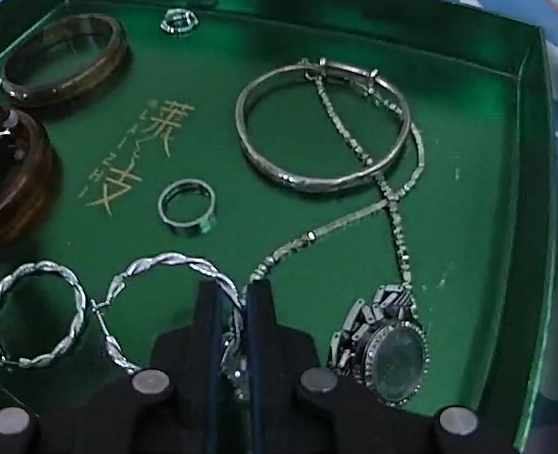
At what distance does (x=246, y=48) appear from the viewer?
212 mm

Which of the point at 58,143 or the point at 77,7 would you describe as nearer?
the point at 58,143

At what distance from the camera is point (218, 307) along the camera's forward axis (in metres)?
0.108

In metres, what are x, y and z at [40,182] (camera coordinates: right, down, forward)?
(-0.096, -0.016, 0.165)

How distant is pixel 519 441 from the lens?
0.278 ft

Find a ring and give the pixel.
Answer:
(200,225)

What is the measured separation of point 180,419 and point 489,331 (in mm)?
98

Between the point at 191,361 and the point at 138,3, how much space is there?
236 mm

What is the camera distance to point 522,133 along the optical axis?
6.59 inches

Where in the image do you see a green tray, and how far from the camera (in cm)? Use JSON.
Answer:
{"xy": [536, 192], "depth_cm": 13.4}

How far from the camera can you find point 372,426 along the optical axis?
0.228 ft

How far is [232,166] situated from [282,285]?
2.10 inches

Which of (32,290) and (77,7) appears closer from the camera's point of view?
(32,290)

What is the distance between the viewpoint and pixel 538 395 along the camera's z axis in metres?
0.114

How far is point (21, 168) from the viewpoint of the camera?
0.524ft

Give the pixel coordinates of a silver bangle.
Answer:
[300,181]

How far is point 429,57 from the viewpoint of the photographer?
200 mm

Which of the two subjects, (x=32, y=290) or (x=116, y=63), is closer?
(x=32, y=290)

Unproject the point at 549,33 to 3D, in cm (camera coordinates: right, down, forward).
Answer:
(14.2, -9.3, 18.8)

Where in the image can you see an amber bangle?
(19, 207)

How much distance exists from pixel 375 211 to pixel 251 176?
47 millimetres

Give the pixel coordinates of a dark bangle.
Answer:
(60, 100)

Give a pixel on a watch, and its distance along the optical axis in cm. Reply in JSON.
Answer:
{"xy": [396, 355], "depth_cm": 11.2}
